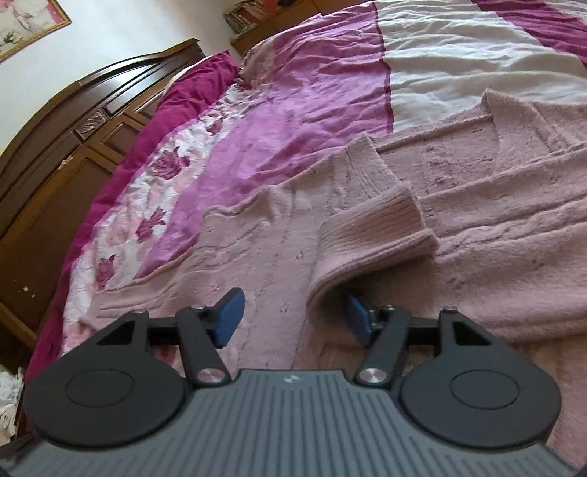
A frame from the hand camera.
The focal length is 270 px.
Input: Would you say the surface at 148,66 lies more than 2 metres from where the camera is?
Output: no
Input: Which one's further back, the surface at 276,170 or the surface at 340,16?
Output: the surface at 340,16
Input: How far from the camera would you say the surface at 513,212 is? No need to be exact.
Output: 0.13 metres
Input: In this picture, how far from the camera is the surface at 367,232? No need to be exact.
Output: 0.18 metres
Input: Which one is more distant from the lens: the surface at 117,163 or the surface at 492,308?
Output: the surface at 117,163
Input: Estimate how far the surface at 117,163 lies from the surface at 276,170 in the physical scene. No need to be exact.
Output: 0.93 metres
